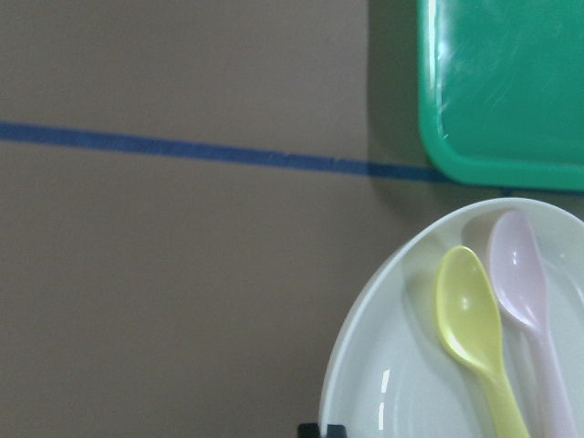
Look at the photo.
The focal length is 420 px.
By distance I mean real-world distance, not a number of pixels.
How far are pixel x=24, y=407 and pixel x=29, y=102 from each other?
They're about 0.166 m apart.
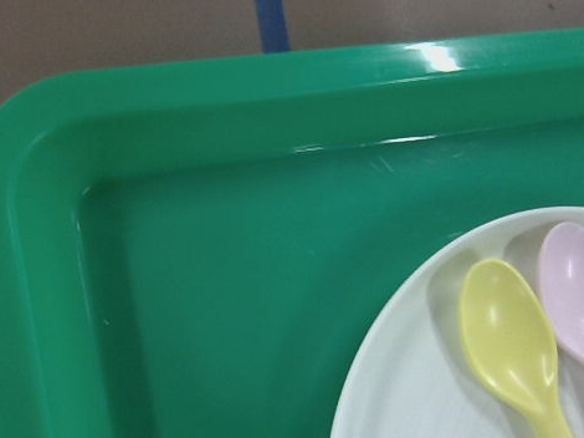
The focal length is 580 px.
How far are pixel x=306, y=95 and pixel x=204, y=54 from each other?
They're about 0.055 m apart.
